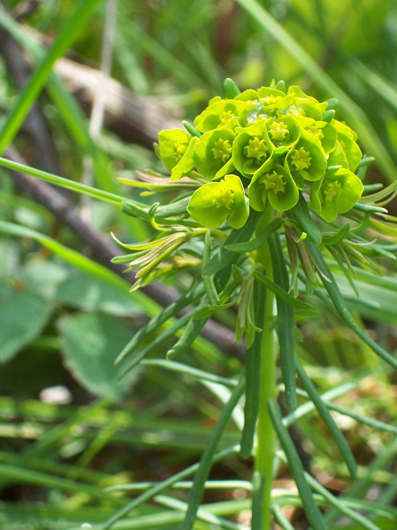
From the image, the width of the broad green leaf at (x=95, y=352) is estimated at 2.4 cm.
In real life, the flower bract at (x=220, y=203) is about 1.1 cm long.
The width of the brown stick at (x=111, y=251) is 0.7 cm.
